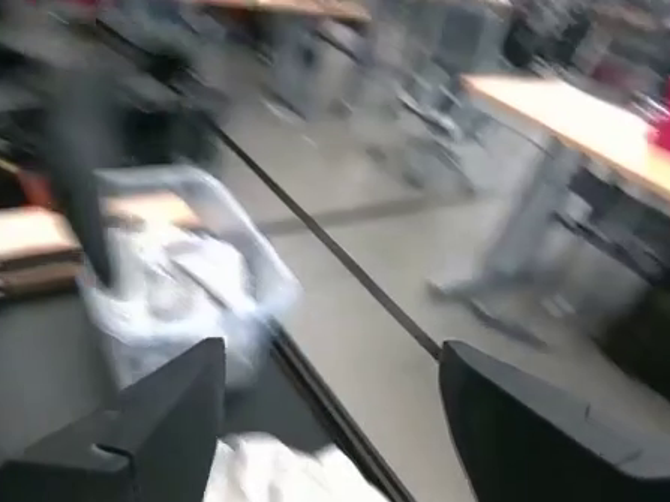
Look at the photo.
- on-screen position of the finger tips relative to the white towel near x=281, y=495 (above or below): above
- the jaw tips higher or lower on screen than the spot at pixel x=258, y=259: lower
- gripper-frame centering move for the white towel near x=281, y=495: 1.8 centimetres left; 27.0 centimetres down
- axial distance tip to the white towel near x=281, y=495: 22.7 centimetres
